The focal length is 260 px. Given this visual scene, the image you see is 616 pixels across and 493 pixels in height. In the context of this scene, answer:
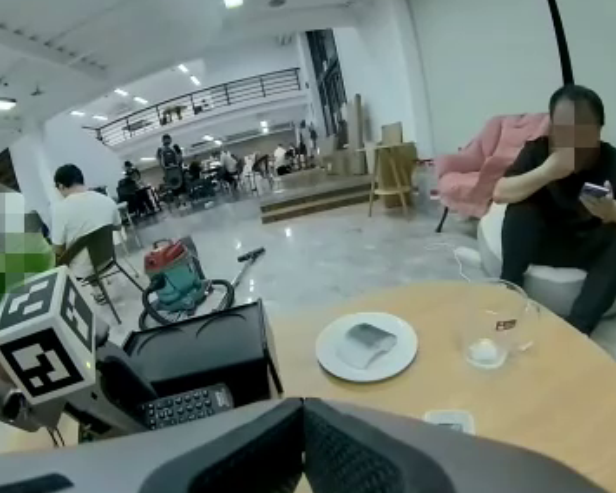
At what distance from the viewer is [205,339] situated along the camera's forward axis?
35.9 centimetres

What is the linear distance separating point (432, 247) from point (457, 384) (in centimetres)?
162.9

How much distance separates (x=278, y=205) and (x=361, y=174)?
4.892 feet

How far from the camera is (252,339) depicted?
340 mm

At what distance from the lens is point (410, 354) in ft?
1.086

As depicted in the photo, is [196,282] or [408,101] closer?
[196,282]

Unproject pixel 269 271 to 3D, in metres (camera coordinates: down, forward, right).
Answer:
(0.185, 1.917, -0.282)

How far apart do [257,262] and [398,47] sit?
112.08 inches

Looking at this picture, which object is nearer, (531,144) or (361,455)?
(361,455)

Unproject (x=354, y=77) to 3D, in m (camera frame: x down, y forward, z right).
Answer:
(-2.818, 3.986, 0.777)

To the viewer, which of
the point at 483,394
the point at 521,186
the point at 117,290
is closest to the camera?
the point at 483,394

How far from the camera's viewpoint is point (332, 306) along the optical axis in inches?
19.83

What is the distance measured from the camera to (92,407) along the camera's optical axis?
0.543 ft

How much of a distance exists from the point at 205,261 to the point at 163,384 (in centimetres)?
234.2

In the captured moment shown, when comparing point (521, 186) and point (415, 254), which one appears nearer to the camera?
point (521, 186)

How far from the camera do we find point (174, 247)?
5.055ft

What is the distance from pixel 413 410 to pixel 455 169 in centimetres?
192.1

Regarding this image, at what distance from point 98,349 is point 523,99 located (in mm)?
2538

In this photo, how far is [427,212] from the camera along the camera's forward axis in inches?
99.26

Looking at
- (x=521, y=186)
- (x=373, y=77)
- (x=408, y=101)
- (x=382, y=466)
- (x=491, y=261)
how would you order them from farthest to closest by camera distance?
(x=373, y=77) > (x=408, y=101) > (x=491, y=261) > (x=521, y=186) > (x=382, y=466)

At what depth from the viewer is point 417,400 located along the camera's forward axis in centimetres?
27.2

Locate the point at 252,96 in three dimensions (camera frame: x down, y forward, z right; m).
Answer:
(-2.897, 4.678, -1.045)

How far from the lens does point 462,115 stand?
87.92 inches
